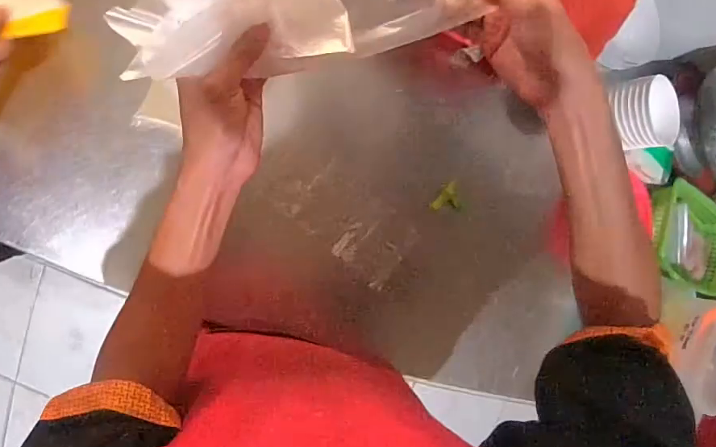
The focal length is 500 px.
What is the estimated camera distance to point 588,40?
46.9cm

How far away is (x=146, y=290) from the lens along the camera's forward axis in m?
0.35

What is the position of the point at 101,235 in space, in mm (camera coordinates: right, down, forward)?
(-286, 17, 503)

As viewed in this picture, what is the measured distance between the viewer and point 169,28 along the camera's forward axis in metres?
0.30

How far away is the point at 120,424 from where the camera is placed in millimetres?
315

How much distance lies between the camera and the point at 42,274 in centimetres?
122.3

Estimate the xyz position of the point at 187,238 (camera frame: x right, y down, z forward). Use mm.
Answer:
(-124, 12, 349)

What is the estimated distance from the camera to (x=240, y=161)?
353 millimetres

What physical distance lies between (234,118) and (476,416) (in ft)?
5.68

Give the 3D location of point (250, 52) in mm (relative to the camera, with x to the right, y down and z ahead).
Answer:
(-71, -117, 319)

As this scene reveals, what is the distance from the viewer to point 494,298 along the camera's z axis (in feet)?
2.17

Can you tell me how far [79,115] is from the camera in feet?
1.60

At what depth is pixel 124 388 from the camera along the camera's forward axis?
32.8cm
